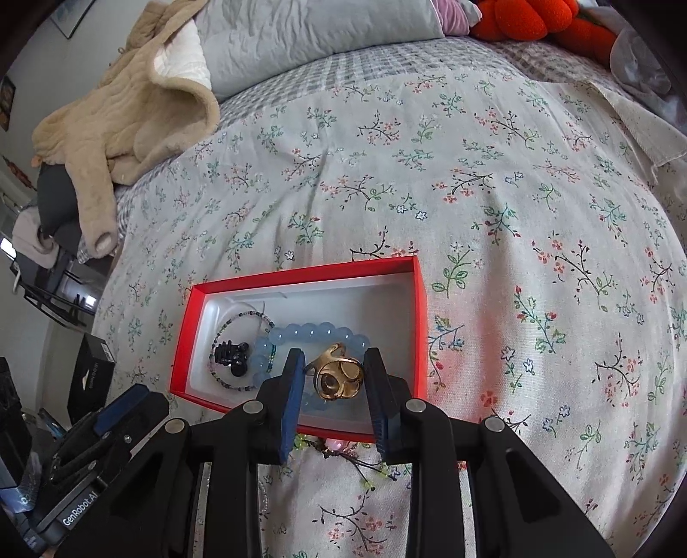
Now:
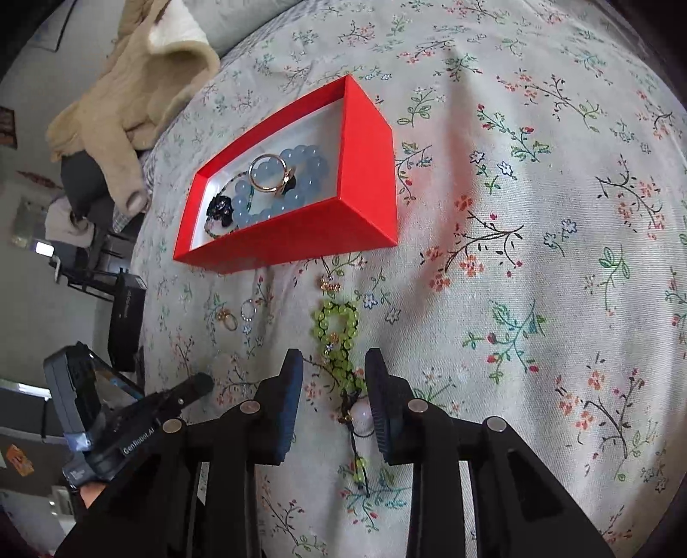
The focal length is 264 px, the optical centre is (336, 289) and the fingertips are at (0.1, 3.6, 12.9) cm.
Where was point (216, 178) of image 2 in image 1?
[217, 300]
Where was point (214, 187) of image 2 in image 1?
[213, 308]
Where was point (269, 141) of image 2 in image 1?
[291, 289]
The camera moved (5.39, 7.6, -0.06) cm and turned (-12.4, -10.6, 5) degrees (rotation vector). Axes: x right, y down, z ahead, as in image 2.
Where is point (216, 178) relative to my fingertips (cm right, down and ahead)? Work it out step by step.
Same point in image 1: (217, 300)
Lens distortion: too large to triangulate
Depth ≈ 21.9 cm
Right of the camera ≈ -11.5 cm
Down from the camera ≈ -10.7 cm
From the fingertips = (right, down, depth) − fingertips = (-11.5, -10.7, 21.9) − (0.1, 3.6, 12.9) = (-11.6, -14.3, 9.0) cm
If I closed now, would that point be between the fingertips? no
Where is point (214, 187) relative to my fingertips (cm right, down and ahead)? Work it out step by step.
Same point in image 1: (213, 308)
Lens distortion: too large to triangulate
Depth ≈ 22.1 cm
Right of the camera ≈ -11.7 cm
Down from the camera ≈ -9.9 cm
From the fingertips = (right, down, depth) − fingertips = (-11.7, -9.9, 22.1) − (0.1, 3.6, 12.9) = (-11.8, -13.5, 9.2) cm
If I closed now, would that point be between the fingertips? no
